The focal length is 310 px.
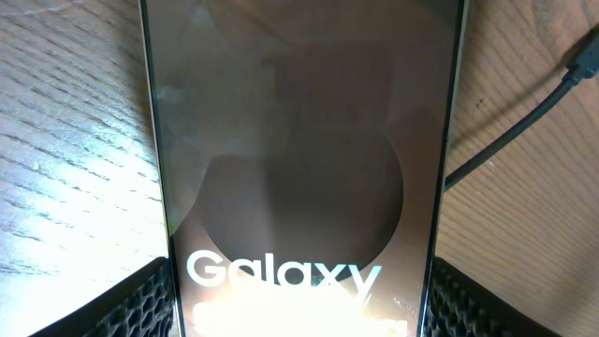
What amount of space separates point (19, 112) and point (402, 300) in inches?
5.00

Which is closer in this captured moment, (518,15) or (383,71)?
(383,71)

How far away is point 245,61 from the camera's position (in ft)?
0.24

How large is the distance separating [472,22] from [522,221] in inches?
5.34

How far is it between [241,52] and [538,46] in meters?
0.14

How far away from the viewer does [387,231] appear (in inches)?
3.35

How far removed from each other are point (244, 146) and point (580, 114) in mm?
185

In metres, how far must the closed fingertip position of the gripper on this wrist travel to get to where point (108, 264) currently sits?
0.08

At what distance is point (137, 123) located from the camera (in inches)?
3.94

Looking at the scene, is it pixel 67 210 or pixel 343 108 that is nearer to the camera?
pixel 343 108

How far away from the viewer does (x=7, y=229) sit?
0.10 meters

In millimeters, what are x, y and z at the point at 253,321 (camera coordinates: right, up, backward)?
(-15, -47, -92)

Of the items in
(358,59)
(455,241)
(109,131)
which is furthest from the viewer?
(455,241)

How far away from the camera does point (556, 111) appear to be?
0.15 metres

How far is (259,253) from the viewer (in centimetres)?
8.6

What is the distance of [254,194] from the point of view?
82 mm

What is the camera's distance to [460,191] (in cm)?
16.0

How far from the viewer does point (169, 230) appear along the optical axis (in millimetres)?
86

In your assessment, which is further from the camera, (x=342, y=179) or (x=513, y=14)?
(x=513, y=14)

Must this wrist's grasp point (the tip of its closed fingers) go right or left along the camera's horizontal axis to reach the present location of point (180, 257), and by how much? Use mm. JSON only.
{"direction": "left", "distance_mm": 34}

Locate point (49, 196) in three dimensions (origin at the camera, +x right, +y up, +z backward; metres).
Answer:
(-0.086, -0.009, -0.102)

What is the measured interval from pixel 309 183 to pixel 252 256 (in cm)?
2.7

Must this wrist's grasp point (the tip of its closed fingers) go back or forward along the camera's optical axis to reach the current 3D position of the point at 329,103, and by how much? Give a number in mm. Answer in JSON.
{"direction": "back", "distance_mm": 19}

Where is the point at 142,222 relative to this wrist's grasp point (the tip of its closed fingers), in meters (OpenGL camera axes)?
(-0.060, 0.013, -0.021)

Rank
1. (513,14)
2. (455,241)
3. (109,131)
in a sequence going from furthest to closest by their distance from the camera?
(455,241)
(513,14)
(109,131)

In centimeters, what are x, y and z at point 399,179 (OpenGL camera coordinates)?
(2.6, -0.3, -8.1)

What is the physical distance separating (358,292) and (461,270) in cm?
13.8
